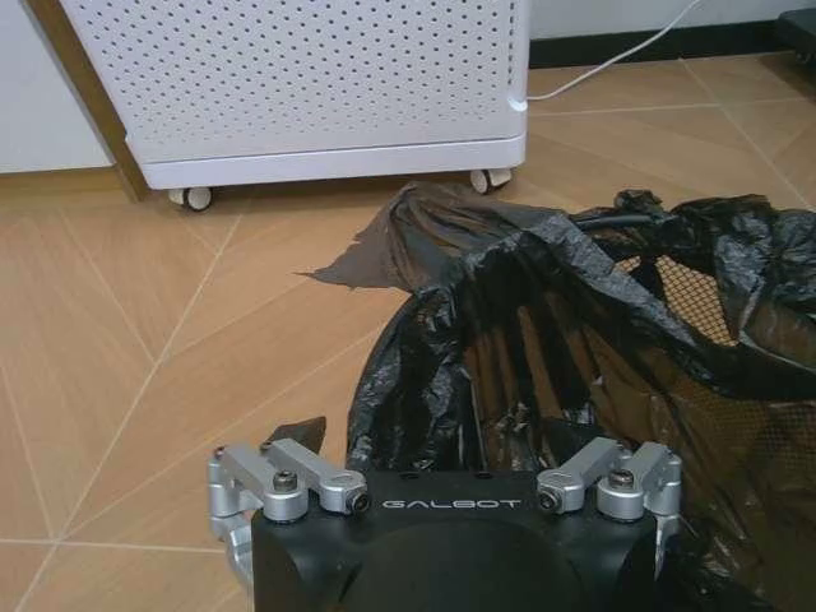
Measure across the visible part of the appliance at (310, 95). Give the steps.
Actual span ≈ 55.3 cm
Endpoints: (109, 95), (525, 95)
Span in pixels = 525 − 109 = 416 px
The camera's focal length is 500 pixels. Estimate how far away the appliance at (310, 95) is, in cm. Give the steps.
Depth = focal length × actual span / span in pixels = 500 × 55.3 / 416 = 66.5 cm
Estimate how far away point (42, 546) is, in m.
0.43
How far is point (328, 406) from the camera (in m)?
0.50
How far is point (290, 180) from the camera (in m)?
0.74
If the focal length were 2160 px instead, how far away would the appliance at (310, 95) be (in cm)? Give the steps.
Depth = focal length × actual span / span in pixels = 2160 × 55.3 / 416 = 287.1 cm
